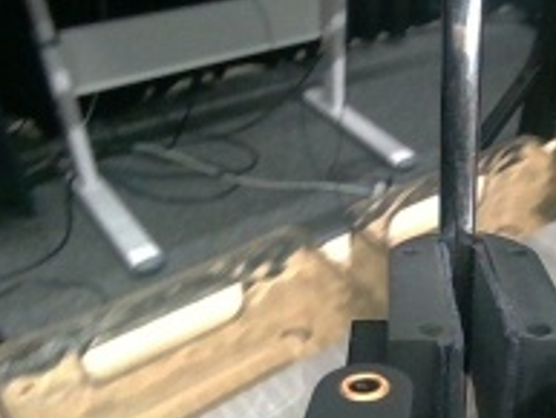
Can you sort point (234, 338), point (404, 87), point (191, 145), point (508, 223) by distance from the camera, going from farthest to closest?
point (404, 87), point (191, 145), point (508, 223), point (234, 338)

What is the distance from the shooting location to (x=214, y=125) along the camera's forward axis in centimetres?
193.3

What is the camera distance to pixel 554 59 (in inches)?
56.12

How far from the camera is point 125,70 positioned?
1619 mm

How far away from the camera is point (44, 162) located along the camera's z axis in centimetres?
179.9

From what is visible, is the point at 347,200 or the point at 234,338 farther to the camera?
the point at 347,200

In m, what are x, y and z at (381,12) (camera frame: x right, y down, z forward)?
(0.399, -0.742, 2.386)

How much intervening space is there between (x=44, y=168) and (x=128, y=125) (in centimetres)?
27.3

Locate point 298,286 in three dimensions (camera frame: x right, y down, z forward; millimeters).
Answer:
(12, 44, 354)

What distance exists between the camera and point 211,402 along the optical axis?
0.339 meters

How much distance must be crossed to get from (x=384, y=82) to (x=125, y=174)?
0.929 meters

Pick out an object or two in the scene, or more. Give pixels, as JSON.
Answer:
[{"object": "thin metal chopstick", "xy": [459, 76]}]

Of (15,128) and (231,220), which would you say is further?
(15,128)

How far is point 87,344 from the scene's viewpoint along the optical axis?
0.305 meters

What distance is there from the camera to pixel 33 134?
1.913 metres

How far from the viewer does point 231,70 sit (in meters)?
2.164

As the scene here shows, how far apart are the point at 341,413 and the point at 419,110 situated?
2.004 metres

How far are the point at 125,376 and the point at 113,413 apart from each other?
21mm
